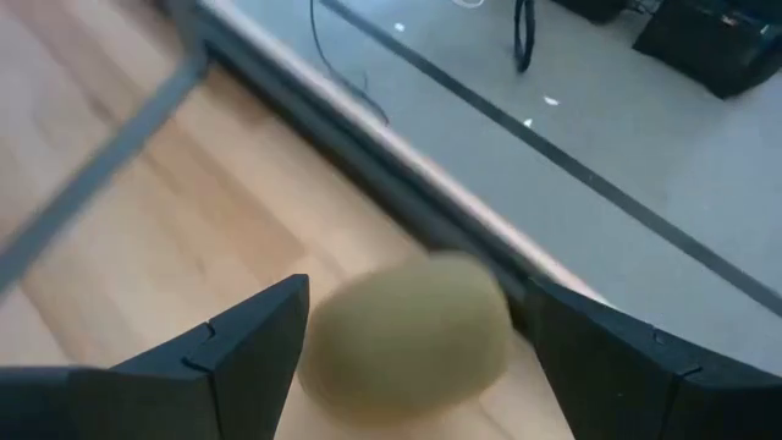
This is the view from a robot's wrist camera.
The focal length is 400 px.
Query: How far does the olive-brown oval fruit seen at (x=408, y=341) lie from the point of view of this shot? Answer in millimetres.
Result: Approx. 111 mm.
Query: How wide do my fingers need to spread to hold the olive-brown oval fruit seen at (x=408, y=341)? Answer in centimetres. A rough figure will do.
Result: Approx. 4 cm.
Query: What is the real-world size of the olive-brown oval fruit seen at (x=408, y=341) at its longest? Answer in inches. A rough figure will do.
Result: Approx. 3 in.
